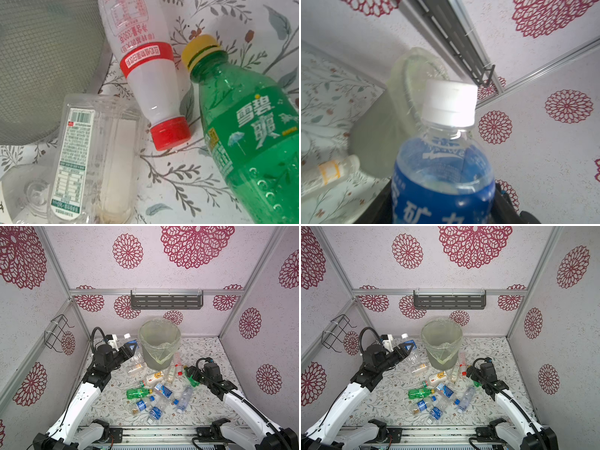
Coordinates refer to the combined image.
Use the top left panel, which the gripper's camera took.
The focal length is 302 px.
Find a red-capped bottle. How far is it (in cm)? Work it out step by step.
Pixel: (132, 14)
Endpoints: (108, 41), (166, 21)
Span in pixels = √((166 - 108)² + (41 - 21)²) = 61 px
Actual span ≈ 5.0 cm
Depth = focal length × actual span / span in pixels = 302 × 5.0 / 61 = 24.8 cm
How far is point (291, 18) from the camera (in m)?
0.232
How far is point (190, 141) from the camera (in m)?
0.250
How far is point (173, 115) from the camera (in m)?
0.238
